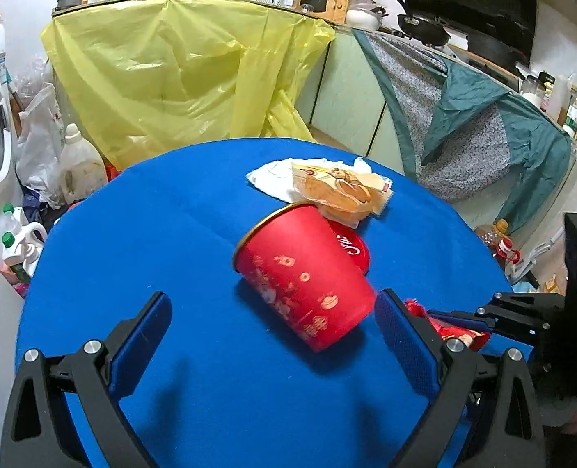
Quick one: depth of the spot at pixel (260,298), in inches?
Roughly 6.8 inches.

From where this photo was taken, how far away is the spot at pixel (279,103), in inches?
Approximately 44.1 inches.

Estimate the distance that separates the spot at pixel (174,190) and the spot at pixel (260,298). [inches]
About 5.7 inches.

